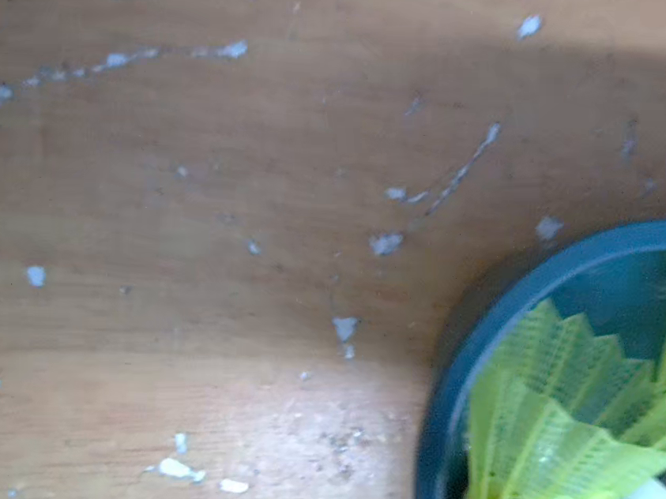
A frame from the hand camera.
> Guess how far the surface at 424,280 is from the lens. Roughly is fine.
The depth is 0.16 m.
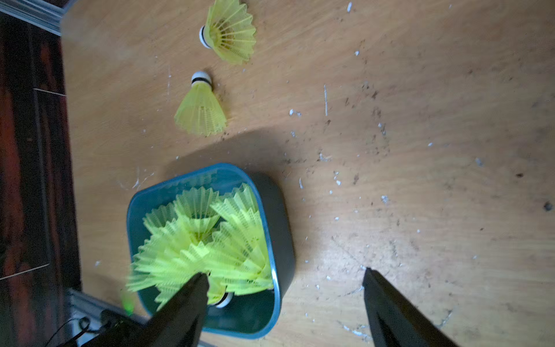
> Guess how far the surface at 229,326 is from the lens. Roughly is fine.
The depth is 0.20 m.
